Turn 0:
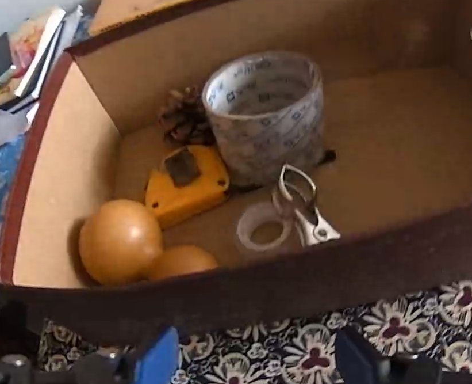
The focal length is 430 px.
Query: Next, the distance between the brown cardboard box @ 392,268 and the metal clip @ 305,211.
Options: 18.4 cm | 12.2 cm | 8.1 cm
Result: 8.1 cm
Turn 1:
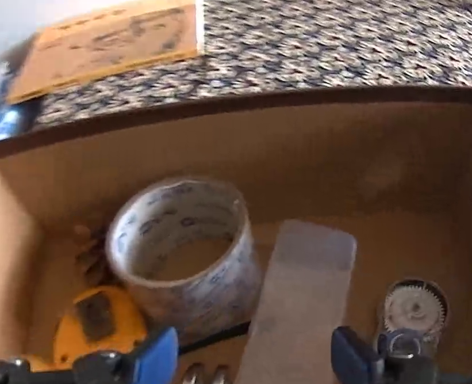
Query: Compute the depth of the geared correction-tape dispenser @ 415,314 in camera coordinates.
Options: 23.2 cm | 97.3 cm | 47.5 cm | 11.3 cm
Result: 23.2 cm
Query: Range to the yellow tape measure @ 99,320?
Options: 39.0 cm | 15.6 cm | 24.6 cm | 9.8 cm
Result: 24.6 cm
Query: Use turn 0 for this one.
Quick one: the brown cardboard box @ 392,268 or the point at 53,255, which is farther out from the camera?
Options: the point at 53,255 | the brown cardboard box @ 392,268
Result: the point at 53,255
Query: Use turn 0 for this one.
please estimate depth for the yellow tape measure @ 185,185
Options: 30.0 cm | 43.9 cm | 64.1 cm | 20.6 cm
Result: 30.0 cm
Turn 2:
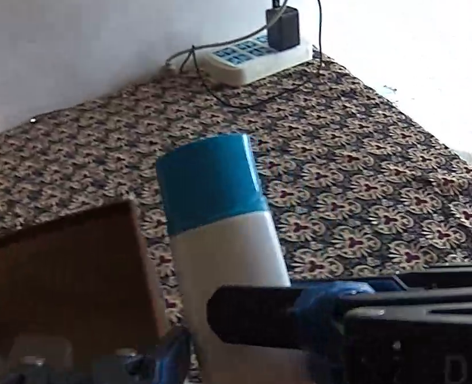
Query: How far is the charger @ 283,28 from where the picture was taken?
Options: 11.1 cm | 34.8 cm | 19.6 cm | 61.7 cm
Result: 61.7 cm
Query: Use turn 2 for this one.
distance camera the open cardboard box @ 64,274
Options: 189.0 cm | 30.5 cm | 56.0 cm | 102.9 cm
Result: 30.5 cm
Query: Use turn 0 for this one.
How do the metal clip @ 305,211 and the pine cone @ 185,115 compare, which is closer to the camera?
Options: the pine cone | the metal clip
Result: the metal clip
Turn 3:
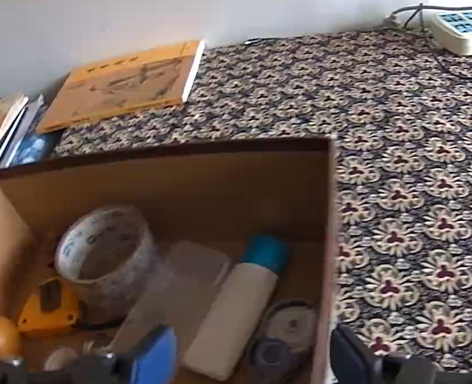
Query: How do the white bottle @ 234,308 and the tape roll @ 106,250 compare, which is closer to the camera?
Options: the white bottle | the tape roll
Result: the white bottle
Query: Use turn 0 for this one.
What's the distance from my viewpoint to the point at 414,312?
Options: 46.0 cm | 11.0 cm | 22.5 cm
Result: 22.5 cm
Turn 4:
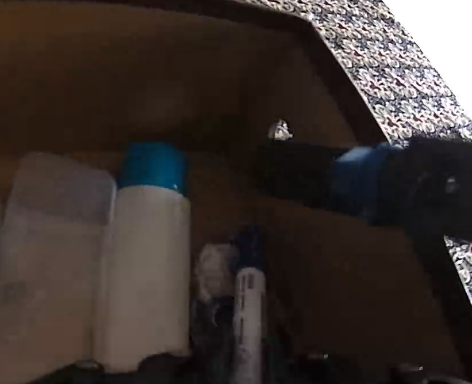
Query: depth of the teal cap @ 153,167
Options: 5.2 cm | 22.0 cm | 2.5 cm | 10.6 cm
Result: 22.0 cm
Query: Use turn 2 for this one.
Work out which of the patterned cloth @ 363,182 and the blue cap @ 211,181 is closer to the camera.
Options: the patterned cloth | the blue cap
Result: the blue cap
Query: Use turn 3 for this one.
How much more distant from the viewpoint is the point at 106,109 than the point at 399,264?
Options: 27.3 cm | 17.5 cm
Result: 27.3 cm
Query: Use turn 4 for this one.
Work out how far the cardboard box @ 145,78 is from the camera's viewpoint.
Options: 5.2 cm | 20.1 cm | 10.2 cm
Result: 20.1 cm
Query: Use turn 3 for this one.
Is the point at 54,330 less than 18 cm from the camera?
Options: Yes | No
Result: No
